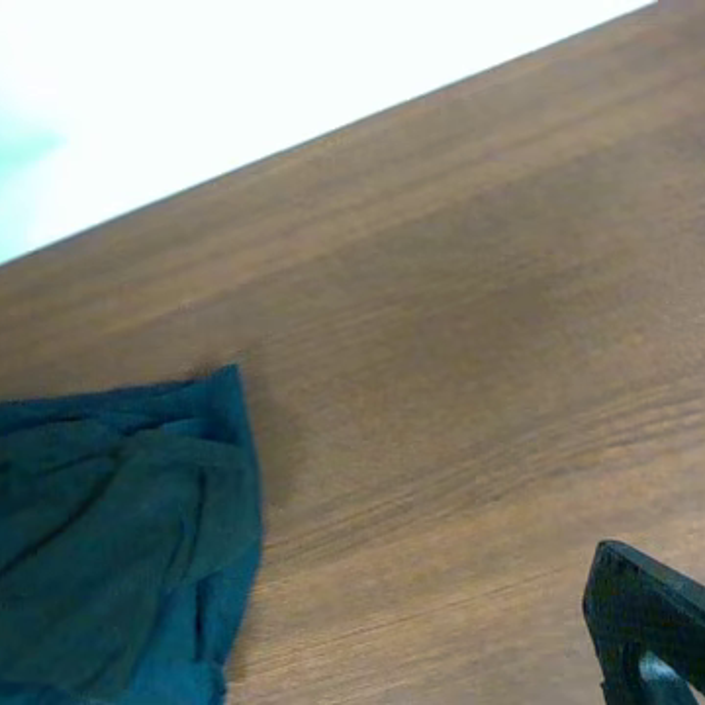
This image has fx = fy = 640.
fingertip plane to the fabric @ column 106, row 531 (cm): 29.3
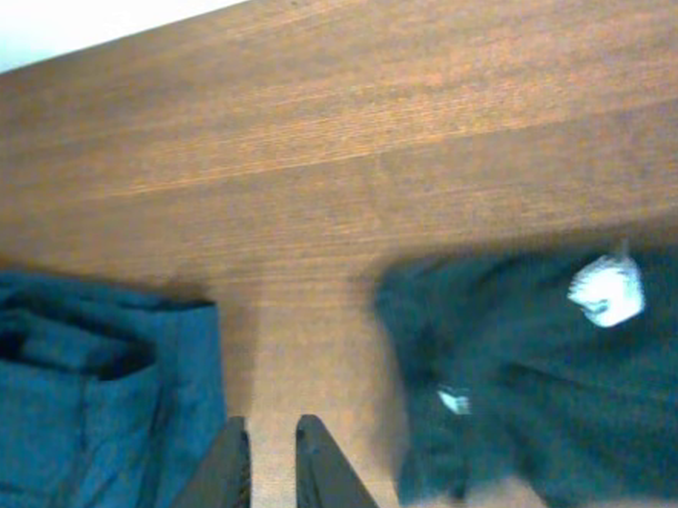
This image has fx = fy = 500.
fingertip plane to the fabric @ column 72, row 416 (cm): 20.2
